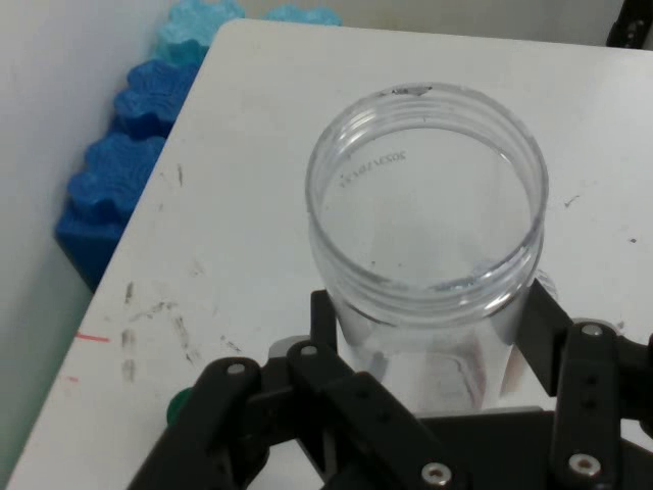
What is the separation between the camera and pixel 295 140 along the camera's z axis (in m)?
0.703

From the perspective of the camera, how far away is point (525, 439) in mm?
112

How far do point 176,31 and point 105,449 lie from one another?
625 millimetres

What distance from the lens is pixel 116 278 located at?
607 millimetres

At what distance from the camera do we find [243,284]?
59.6 centimetres

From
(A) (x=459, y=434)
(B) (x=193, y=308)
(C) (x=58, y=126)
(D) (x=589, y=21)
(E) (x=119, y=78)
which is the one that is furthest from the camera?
(D) (x=589, y=21)

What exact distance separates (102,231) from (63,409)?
0.876 feet

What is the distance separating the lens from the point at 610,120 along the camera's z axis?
0.699 meters

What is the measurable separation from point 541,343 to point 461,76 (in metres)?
0.641

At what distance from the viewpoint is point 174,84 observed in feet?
2.740

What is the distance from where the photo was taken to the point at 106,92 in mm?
824

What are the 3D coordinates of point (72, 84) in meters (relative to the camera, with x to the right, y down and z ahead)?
(-0.308, -0.194, 0.755)

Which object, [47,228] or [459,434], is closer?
[459,434]

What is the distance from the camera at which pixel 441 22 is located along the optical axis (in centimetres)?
116.1

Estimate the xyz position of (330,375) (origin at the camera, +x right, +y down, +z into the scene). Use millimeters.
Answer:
(1, 29, 134)

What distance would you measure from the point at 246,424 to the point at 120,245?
0.530m

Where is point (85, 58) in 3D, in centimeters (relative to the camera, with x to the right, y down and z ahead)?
(-30.0, -23.0, 77.1)

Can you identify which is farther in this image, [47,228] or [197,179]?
[47,228]

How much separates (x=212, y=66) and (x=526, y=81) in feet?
1.267

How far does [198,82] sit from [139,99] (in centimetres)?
10.6

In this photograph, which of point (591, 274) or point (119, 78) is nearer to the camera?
point (591, 274)

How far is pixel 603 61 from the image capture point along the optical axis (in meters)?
0.757

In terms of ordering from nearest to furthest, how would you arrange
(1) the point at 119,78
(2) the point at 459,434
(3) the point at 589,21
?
1. (2) the point at 459,434
2. (1) the point at 119,78
3. (3) the point at 589,21
